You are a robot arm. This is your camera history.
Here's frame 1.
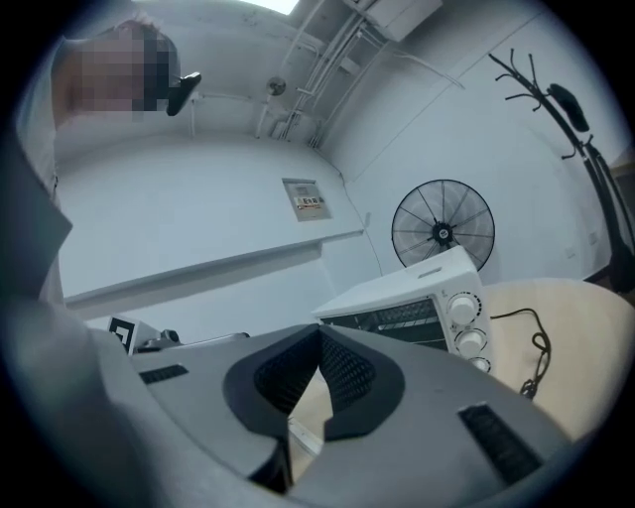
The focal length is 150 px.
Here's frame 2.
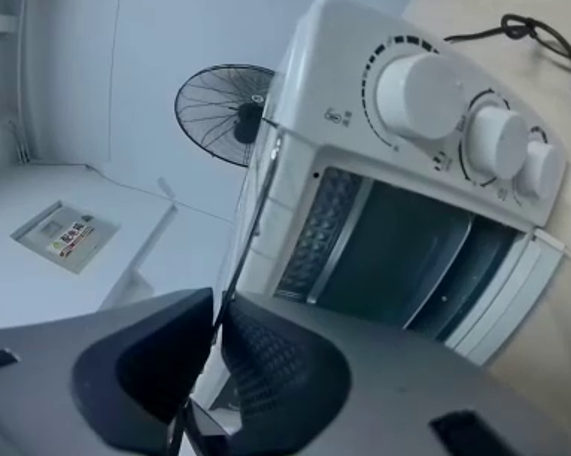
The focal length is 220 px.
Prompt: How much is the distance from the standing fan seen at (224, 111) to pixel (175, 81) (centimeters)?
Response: 56.4 centimeters

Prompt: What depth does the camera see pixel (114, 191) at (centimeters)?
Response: 137.6 centimeters

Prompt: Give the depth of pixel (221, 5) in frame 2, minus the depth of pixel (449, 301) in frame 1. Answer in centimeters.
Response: 71.2 centimeters

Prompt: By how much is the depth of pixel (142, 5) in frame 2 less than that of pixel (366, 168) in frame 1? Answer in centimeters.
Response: 90.6 centimeters

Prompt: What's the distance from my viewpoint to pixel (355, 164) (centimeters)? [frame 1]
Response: 178.4 centimeters

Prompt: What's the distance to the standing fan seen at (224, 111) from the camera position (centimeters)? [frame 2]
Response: 97.2 centimeters

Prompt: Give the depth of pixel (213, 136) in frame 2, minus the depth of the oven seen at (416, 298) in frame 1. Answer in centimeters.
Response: 80.5 centimeters

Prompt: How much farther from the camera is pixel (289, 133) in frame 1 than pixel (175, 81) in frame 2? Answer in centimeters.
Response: 65.8 centimeters

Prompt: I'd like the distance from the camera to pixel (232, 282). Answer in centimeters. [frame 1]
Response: 104.8 centimeters

